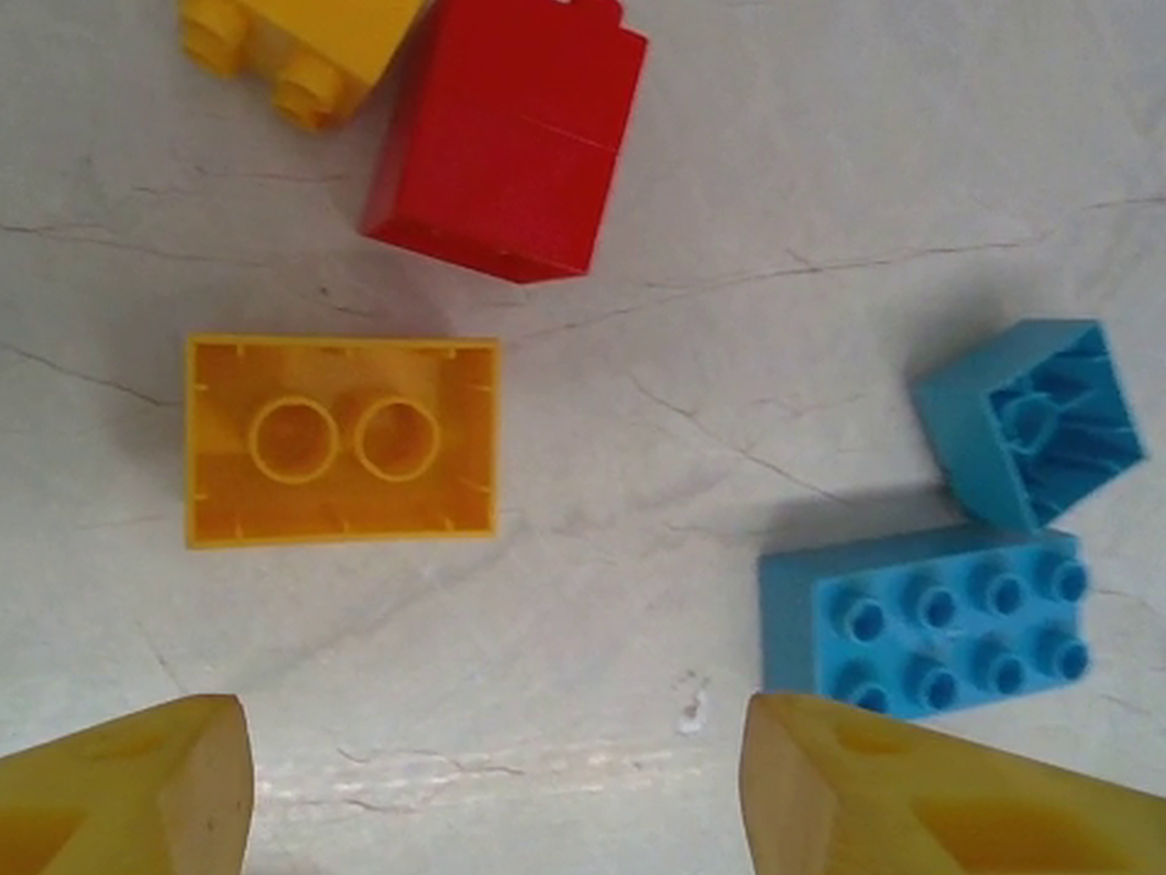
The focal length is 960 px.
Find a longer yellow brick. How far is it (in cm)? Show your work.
Position in the image: (343, 436)
Endpoints: (187, 442), (497, 442)
Span in the image = 497 - 187 = 310 px
Real span ≈ 4.7 cm
Depth = focal length * real span / span in the image = 960 * 4.7 / 310 = 14.6 cm
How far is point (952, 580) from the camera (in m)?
0.185
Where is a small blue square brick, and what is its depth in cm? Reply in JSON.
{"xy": [1032, 421], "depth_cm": 19.6}
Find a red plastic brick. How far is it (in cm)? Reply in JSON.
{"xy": [514, 120], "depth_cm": 14.1}
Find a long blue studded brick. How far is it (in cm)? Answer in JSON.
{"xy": [922, 619], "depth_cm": 17.8}
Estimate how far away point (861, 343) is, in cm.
19.8
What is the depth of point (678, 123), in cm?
18.3
